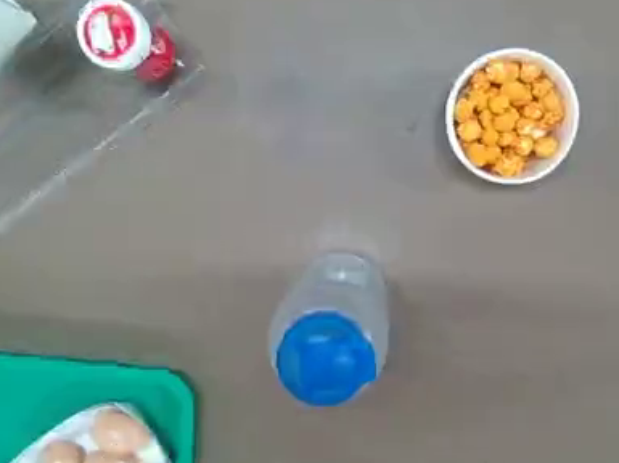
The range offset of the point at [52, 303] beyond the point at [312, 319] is 26.6 centimetres.
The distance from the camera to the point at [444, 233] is 62.8 centimetres.
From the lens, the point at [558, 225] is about 61.5 centimetres away.
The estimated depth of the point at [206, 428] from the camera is 67.7 centimetres.
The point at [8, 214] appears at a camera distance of 67.4 centimetres.
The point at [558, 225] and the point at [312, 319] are 32.8 centimetres apart.
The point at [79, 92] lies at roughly 65.2 centimetres from the camera.
